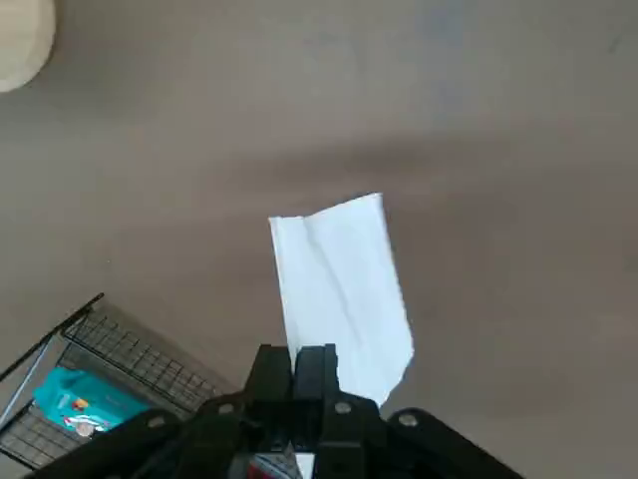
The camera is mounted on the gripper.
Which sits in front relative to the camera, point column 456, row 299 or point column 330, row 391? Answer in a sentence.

Of point column 330, row 391 and point column 456, row 299, the one nearer the lens is point column 330, row 391.

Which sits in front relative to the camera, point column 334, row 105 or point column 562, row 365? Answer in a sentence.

Of point column 562, row 365 and point column 334, row 105, the one nearer the lens is point column 334, row 105.

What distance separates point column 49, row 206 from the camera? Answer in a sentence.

Seen from the camera, point column 49, row 206 lies at a depth of 36.3 cm.

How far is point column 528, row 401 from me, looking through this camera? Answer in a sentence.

Relative to the camera, point column 528, row 401 sits at a depth of 38.6 cm.

